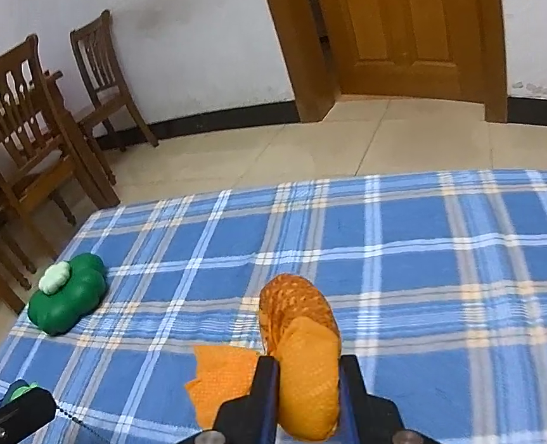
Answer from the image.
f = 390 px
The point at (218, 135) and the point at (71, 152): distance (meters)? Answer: ~0.890 m
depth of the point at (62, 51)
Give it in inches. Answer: Maybe 85.3 in.
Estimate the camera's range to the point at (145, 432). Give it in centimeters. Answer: 21.2 cm or so.
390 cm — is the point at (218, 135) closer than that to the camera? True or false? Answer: True
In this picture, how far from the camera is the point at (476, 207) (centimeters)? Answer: Close to 28.5 cm.
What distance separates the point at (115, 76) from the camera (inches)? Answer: Looks like 80.8 in.
